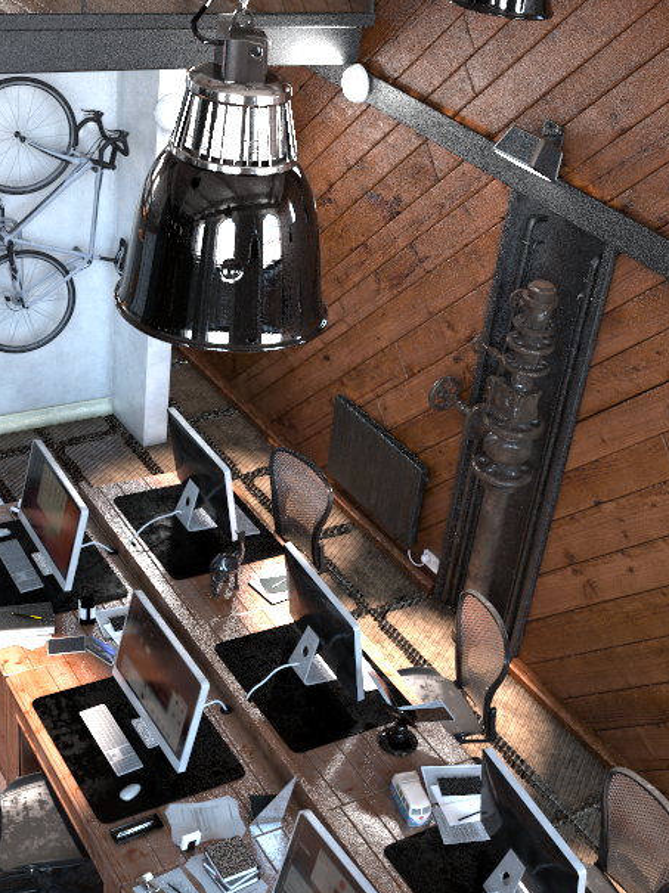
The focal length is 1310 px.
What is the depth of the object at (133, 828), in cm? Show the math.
Endpoints: (111, 837), (160, 819)
Real size ≈ 21.7 cm
Size in the image = √((160 − 111)² + (837 − 819)²) = 52 px
Distance = focal length × real size ÷ size in the image = 1310 × 21.7 ÷ 52 = 546.7 cm
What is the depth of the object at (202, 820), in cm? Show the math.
Endpoints: (170, 828), (239, 812)
Real size ≈ 29.9 cm
Size in the image = √((239 − 170)² + (828 − 812)²) = 71 px
Distance = focal length × real size ÷ size in the image = 1310 × 29.9 ÷ 71 = 551.7 cm
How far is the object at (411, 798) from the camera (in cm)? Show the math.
Endpoints: (401, 772), (422, 826)
Real size ≈ 25.7 cm
Size in the image = √((422 − 401)² + (826 − 772)²) = 58 px
Distance = focal length × real size ÷ size in the image = 1310 × 25.7 ÷ 58 = 580.5 cm
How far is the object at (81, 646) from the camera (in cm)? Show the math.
Endpoints: (47, 641), (115, 652)
Real size ≈ 33.1 cm
Size in the image = √((115 − 47)² + (652 − 641)²) = 69 px
Distance = focal length × real size ÷ size in the image = 1310 × 33.1 ÷ 69 = 628.4 cm
